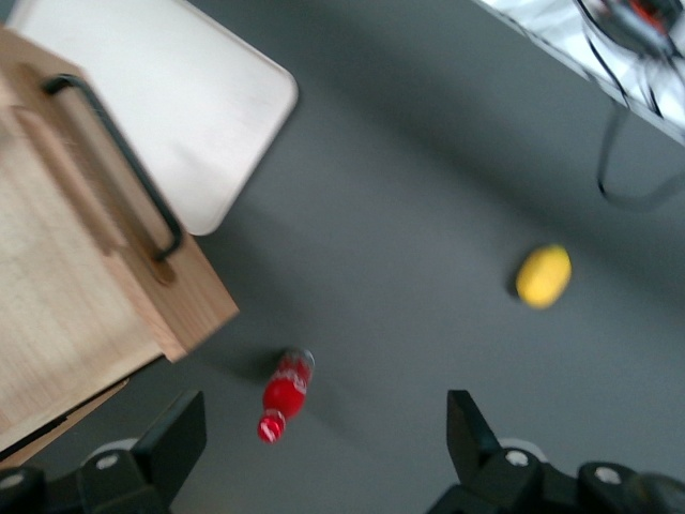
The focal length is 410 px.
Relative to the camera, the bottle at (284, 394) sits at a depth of 51 cm.
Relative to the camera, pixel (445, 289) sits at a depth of 61 cm.
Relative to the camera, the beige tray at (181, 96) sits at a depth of 58 cm.
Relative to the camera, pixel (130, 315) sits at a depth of 40 cm.
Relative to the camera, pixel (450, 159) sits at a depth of 58 cm.
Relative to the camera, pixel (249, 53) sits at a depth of 56 cm.
